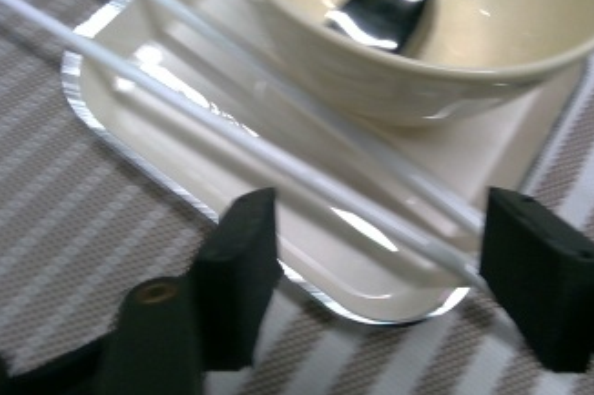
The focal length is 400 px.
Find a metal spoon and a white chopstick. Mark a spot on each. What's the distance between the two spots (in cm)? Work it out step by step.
Metal spoon: at (379, 17), depth ≈ 13.2 cm
White chopstick: at (418, 179), depth ≈ 14.7 cm
Offset across the image ≈ 5.6 cm
Depth offset = 14.7 − 13.2 = 1.5 cm
Total distance = √(offset across the image² + depth offset²) = √(5.6² + 1.5²) = 5.8 cm
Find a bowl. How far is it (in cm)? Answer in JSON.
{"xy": [516, 26], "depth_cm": 14.3}
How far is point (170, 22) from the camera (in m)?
0.154
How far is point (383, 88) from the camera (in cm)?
9.7
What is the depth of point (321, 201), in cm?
14.1
